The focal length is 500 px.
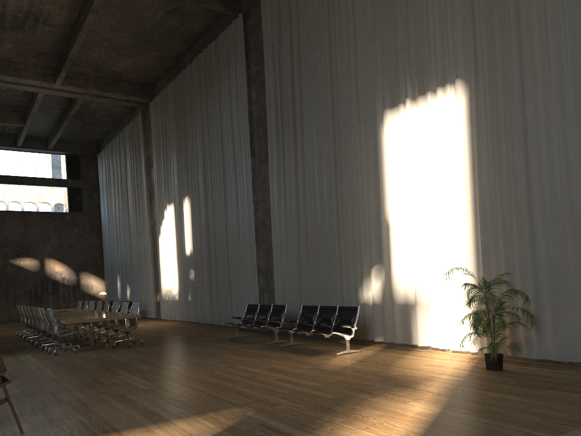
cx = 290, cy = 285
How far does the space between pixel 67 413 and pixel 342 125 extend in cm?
755

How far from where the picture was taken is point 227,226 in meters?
14.8

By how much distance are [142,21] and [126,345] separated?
9854mm

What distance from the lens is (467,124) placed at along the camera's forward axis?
25.9ft

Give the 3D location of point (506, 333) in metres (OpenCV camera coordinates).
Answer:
(3.26, 0.72, 7.52)

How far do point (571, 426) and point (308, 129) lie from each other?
28.7 feet

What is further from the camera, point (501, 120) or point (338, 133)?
point (338, 133)

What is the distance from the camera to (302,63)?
11429 millimetres

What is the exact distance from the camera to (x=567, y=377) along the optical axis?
6.18 m

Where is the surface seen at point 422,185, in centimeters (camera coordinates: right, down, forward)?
(230, -174, 870)

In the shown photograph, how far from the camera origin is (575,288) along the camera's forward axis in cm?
664

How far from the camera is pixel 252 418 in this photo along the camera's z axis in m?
5.07

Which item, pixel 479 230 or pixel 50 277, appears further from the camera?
pixel 50 277

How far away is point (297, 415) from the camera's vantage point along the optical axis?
16.6 feet

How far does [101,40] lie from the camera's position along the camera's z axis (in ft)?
52.4

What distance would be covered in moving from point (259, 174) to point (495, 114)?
721 centimetres

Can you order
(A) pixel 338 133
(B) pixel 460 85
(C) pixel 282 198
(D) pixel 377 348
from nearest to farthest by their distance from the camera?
(B) pixel 460 85 < (D) pixel 377 348 < (A) pixel 338 133 < (C) pixel 282 198

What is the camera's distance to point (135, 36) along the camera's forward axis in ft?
52.0

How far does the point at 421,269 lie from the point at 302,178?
404 centimetres

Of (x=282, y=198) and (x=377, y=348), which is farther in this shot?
(x=282, y=198)

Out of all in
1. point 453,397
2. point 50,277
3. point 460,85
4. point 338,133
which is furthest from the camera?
point 50,277

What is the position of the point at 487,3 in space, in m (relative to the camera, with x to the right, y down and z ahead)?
(2.96, -4.24, 7.49)

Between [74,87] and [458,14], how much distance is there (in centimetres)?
1511
